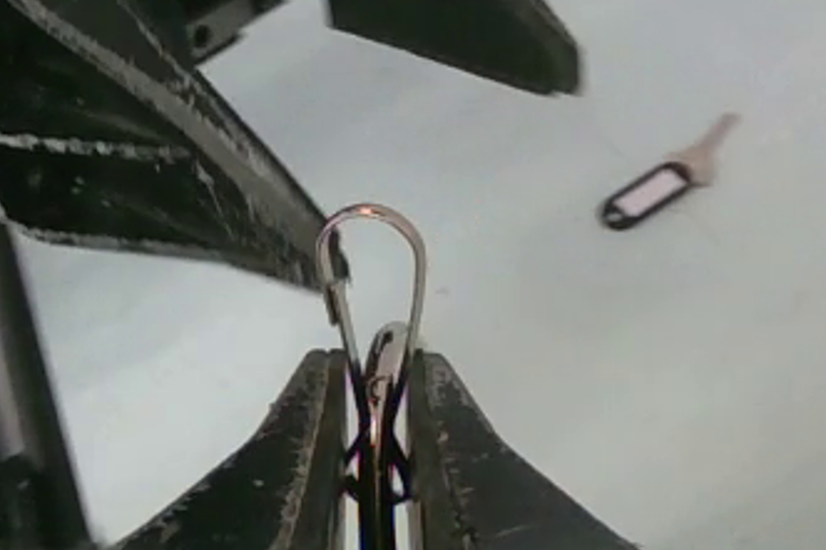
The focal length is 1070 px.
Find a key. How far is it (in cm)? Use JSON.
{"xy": [687, 170], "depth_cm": 50.8}
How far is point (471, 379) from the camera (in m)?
0.47
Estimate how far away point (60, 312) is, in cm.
58.6
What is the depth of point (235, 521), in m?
0.09
